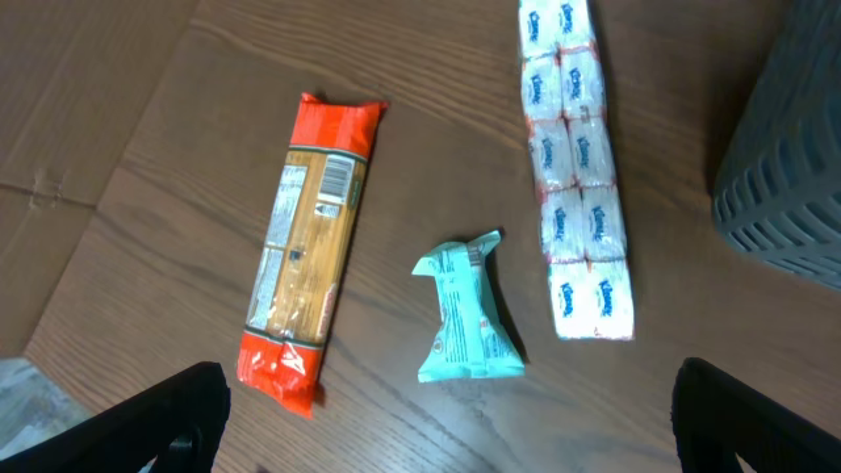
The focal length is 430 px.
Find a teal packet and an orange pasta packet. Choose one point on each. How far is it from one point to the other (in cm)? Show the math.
Teal packet: at (475, 354), depth: about 34.1 cm
Orange pasta packet: at (322, 178), depth: about 40.3 cm
Difference across the image: about 20.2 cm
Depth difference = 40.3 - 34.1 = 6.2 cm
Straight-line distance = sqrt(difference across the image^2 + depth difference^2) = sqrt(20.2^2 + 6.2^2) = 21.1 cm
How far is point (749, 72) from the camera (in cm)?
35.2
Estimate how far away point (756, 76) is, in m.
0.350
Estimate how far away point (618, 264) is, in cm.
28.9
